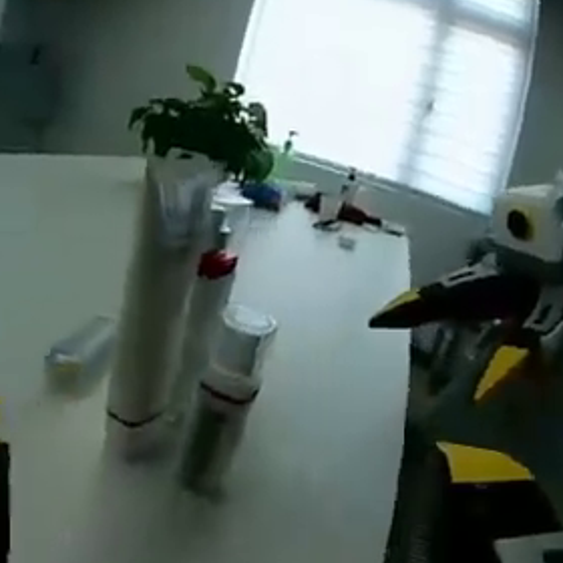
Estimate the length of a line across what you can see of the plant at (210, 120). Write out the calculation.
Real size ≈ 32.0 cm
Endpoints: (148, 103), (264, 135)
Apparent size = √((264 − 148)² + (135 − 103)²) = 120 px
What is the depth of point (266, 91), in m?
2.512
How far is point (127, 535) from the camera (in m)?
0.191
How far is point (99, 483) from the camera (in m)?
0.222
